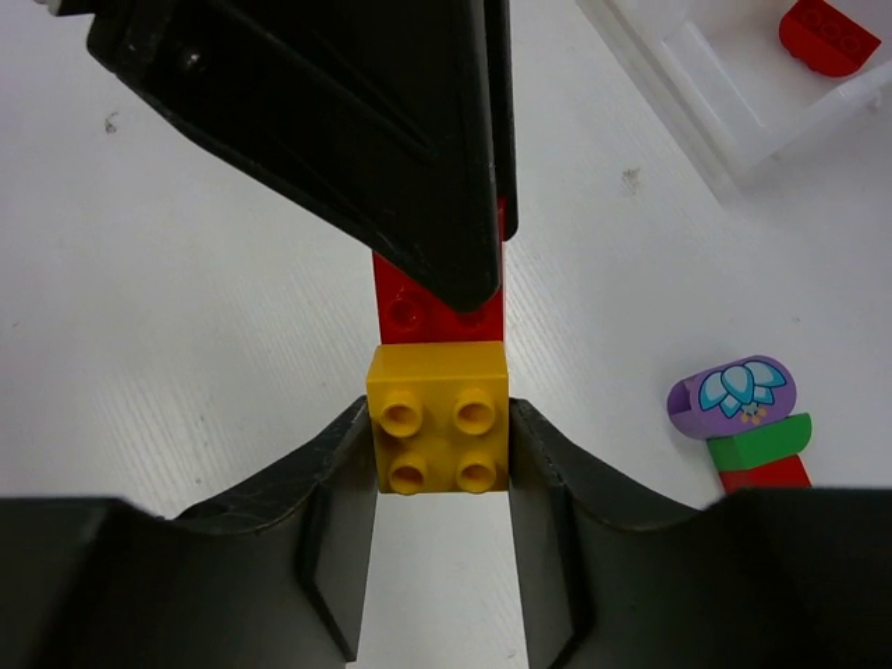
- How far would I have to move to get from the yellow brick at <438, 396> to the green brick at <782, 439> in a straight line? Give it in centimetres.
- approx 26.0 centimetres
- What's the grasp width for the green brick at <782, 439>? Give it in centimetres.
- Something like 1.8 centimetres.
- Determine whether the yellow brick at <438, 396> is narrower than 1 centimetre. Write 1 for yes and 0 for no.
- 0
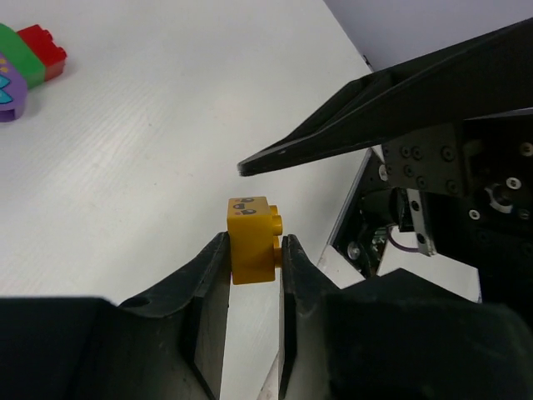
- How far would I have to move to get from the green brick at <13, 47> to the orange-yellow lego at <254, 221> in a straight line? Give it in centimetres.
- approx 25.6 centimetres
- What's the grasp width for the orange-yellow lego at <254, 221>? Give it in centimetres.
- Something like 2.0 centimetres.
